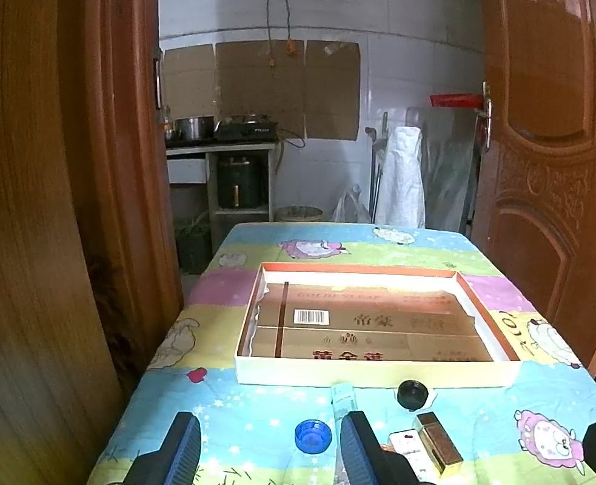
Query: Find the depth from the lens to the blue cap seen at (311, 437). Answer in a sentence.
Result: The blue cap seen at (311, 437) sits about 26.9 centimetres away.
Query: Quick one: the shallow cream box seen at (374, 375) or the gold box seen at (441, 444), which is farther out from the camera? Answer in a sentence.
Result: The shallow cream box is the more distant one.
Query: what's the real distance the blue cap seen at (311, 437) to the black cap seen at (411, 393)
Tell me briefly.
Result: Estimated: 10.8 centimetres.
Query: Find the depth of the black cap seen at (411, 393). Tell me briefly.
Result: Around 31.4 centimetres.
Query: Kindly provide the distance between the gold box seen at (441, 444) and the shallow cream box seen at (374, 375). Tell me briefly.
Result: Looks like 9.7 centimetres.
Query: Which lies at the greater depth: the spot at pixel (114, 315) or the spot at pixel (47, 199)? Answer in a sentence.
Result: The spot at pixel (114, 315) is further away.
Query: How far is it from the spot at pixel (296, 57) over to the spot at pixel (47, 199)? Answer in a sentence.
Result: It comes to 225.5 centimetres.
